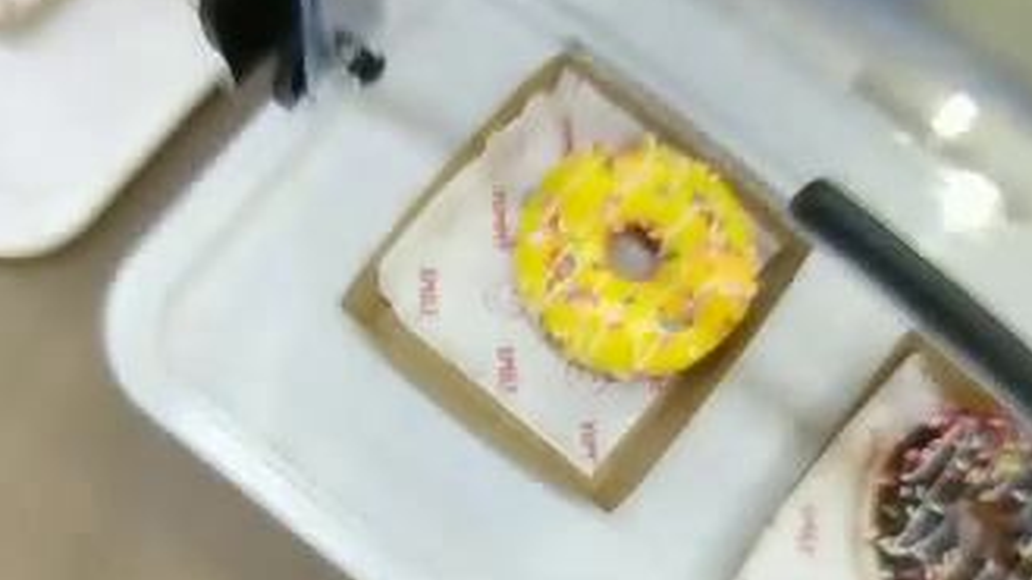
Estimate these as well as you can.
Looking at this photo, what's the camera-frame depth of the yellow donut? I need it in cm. Relative to the camera, the yellow donut sits at a depth of 41.9 cm.
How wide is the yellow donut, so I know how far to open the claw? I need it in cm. The breadth of the yellow donut is about 9.2 cm.
